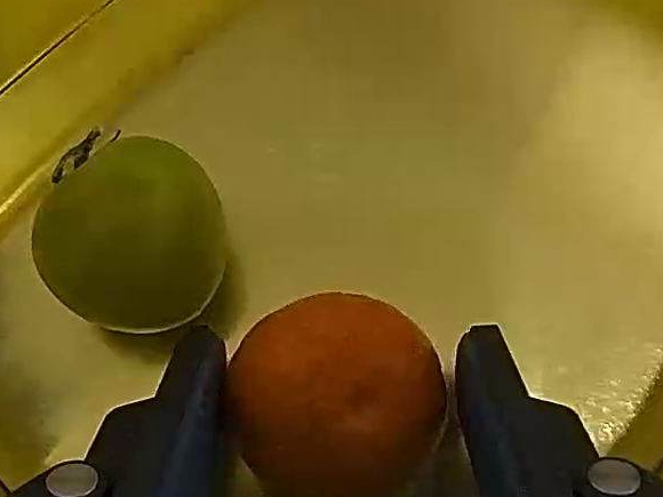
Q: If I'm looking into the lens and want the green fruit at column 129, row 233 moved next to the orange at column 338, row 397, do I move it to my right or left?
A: left
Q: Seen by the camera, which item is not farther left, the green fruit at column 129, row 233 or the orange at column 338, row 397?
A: the orange
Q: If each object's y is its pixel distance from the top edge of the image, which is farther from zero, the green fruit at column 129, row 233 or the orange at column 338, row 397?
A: the orange
